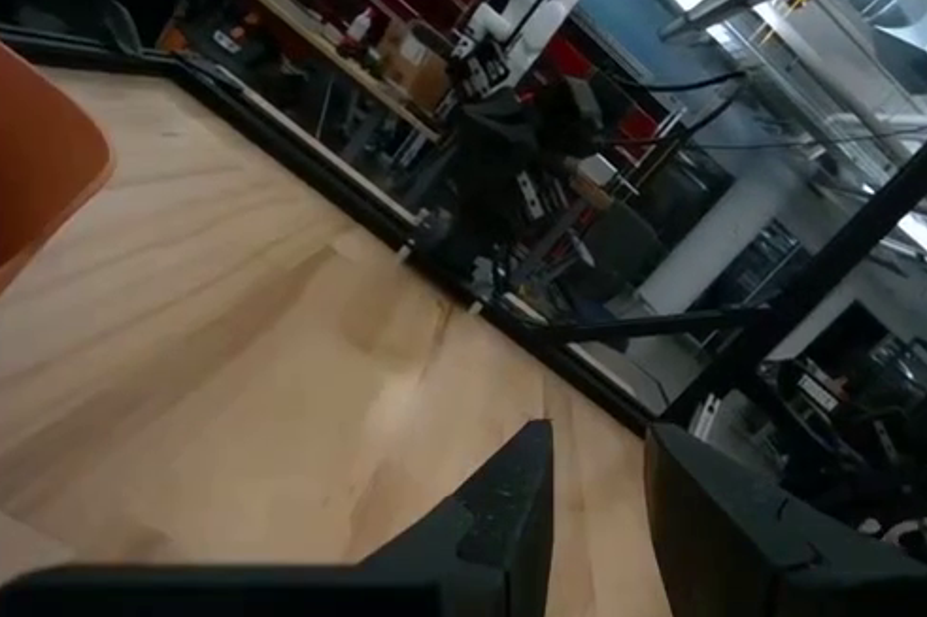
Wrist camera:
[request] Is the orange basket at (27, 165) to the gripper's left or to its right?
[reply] Left.
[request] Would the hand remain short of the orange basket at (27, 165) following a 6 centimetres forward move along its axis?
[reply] Yes.
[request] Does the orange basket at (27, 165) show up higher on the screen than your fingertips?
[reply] Yes.
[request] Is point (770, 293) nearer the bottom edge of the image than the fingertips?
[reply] No.
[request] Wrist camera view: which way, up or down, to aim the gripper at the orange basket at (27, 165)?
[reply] Up.
